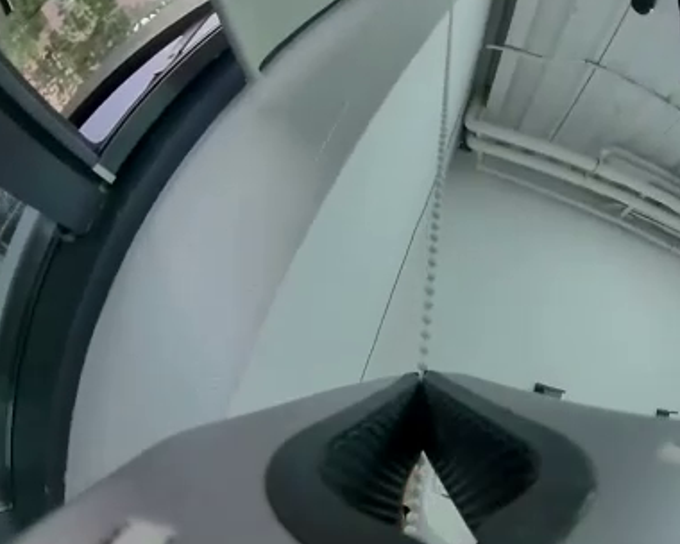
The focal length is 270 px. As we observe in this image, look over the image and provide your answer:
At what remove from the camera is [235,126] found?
0.344 meters

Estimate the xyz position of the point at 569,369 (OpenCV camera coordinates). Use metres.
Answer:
(1.518, 0.738, 1.385)

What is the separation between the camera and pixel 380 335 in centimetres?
111.4

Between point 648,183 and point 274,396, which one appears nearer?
point 274,396

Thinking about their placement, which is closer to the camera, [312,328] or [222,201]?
[222,201]

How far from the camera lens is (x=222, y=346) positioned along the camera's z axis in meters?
0.260

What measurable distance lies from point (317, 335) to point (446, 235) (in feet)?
5.359

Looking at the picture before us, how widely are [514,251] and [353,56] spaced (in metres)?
1.825

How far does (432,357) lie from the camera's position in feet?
5.350

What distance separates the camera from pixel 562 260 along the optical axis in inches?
61.50

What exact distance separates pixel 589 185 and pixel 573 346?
1202 millimetres

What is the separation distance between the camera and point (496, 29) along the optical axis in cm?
105.1

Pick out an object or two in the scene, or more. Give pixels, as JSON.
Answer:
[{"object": "bead chain", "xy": [433, 258]}]

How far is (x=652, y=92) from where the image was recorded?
2.313 feet

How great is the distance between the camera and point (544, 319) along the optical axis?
4.955ft

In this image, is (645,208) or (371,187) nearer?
(371,187)

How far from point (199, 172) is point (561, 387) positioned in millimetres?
2144

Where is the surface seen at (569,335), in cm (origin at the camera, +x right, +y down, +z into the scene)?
(156.3, 50.3, 143.7)
